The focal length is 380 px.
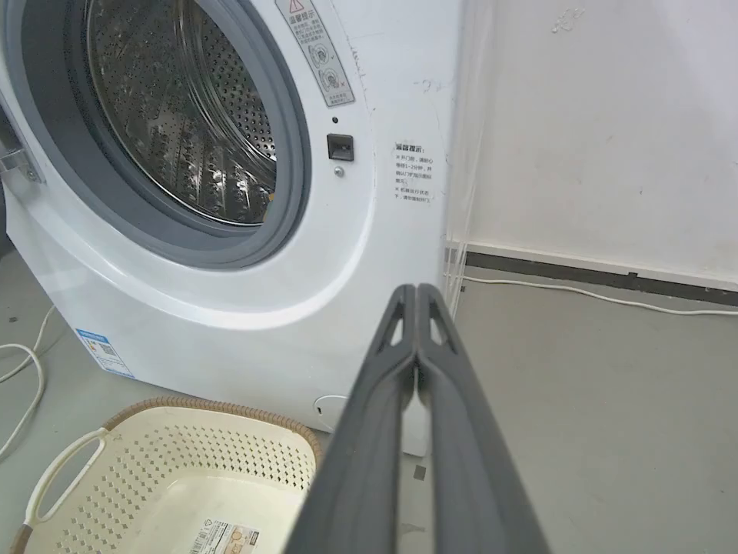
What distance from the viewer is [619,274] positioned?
2.697ft

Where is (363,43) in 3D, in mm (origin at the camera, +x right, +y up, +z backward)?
(-4, 159, -252)

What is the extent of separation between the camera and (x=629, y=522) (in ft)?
1.61

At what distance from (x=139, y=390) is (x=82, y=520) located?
0.28 meters

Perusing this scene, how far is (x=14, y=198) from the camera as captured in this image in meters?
0.49

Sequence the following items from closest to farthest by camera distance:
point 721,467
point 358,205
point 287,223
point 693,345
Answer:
point 358,205 < point 287,223 < point 721,467 < point 693,345

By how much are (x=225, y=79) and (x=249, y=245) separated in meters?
0.20

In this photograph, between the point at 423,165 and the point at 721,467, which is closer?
the point at 423,165

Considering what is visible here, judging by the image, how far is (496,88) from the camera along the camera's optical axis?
2.282 feet

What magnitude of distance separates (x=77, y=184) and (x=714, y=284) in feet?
3.81

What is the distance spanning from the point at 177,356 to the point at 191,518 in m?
0.23

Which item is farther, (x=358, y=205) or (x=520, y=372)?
(x=520, y=372)

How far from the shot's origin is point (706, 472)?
52.6 centimetres

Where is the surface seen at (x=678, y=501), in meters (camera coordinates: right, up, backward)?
(0.458, -0.335, -0.501)

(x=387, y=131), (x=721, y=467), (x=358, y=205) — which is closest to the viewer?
(x=387, y=131)

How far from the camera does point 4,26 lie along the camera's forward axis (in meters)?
0.37

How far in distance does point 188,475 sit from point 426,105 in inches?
24.09

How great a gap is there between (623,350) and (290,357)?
661 mm

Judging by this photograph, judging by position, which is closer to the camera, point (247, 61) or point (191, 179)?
point (247, 61)

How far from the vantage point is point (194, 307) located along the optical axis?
53.3cm

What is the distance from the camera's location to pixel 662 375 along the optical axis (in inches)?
26.09

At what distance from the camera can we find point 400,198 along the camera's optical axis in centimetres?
31.1

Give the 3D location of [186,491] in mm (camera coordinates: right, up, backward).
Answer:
(-268, -315, -574)
